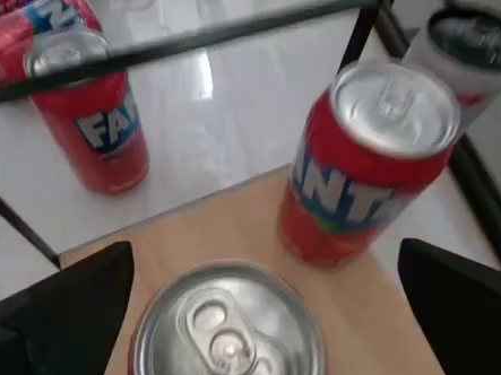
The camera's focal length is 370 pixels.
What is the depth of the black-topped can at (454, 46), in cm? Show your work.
Real size ≈ 5.8 cm
Edge pixels: (429, 21), (500, 91)
Size in pixels = √((500 - 429)² + (91 - 21)²) = 100 px
Distance from the camera = focal length × real size / size in pixels = 370 × 5.8 / 100 = 21.5 cm
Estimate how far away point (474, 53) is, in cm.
20.3
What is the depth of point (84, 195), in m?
0.32
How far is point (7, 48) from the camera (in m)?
0.32
